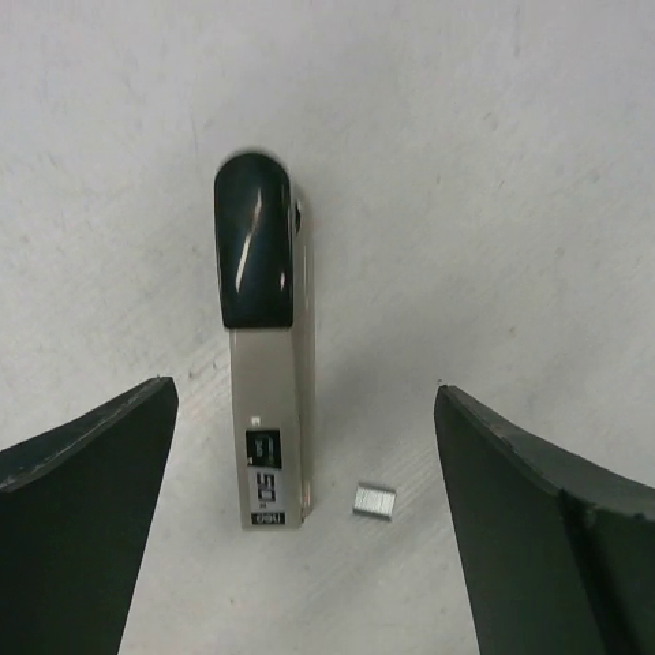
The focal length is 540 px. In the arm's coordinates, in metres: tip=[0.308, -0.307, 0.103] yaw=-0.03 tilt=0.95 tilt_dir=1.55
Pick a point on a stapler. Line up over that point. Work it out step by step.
Stapler: pixel (261, 225)
Where the gripper would land: (312, 385)
Gap right in the picture ~ -0.018 m
Gap up in the picture ~ 0.056 m
Picture right, in the arm's axes = (cos(yaw), sin(yaw)) = (cos(-0.03), sin(-0.03)) = (1.000, -0.030)
Picture up, in the arm's axes = (-sin(yaw), cos(yaw)) = (0.030, 1.000)
Move = gap right * picture right + gap up * picture up = -0.018 * (1.000, -0.030) + 0.056 * (0.030, 1.000) = (-0.016, 0.057) m
Goal = tip + move = (0.308, -0.307) + (-0.016, 0.057) = (0.292, -0.250) m
Length of the move = sqrt((-0.016)**2 + 0.057**2) = 0.059 m
Lined up before the move (within 0.02 m)? 0.059 >= 0.02, so no
